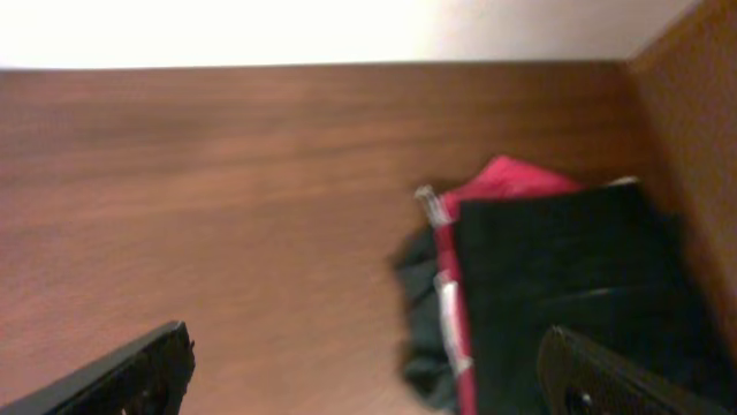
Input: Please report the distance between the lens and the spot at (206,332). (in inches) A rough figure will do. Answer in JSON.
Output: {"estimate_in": 12}
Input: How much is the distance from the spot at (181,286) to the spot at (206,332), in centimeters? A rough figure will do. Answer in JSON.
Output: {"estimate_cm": 4}
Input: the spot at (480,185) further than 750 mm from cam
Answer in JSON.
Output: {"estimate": false}
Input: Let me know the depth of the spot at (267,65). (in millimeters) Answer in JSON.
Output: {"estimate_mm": 386}
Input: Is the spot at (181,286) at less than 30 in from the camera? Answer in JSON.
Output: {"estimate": true}
